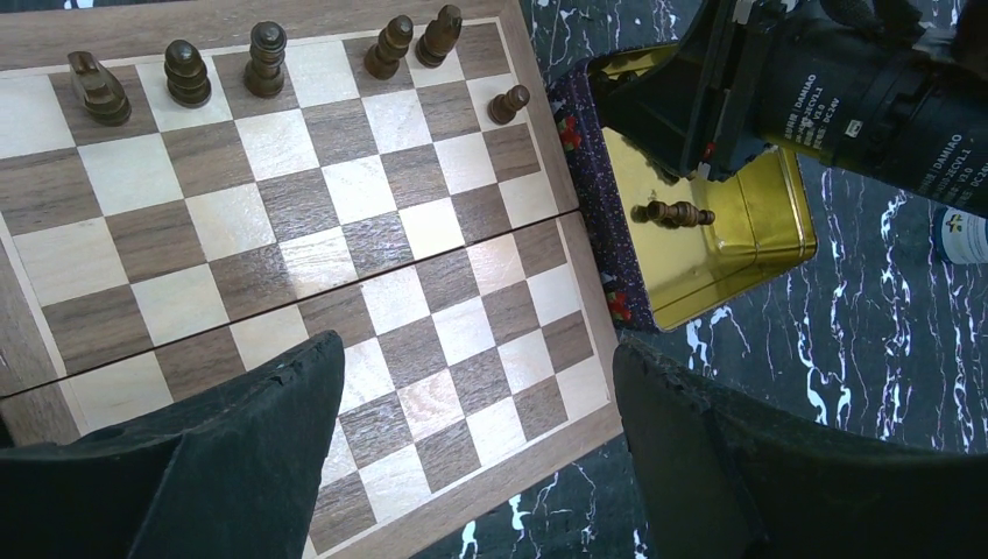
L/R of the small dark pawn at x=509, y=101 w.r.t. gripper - Right.
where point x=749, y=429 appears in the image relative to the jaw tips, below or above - Below.
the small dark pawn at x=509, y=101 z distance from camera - 26.8 cm.
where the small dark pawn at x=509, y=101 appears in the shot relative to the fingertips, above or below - Above.
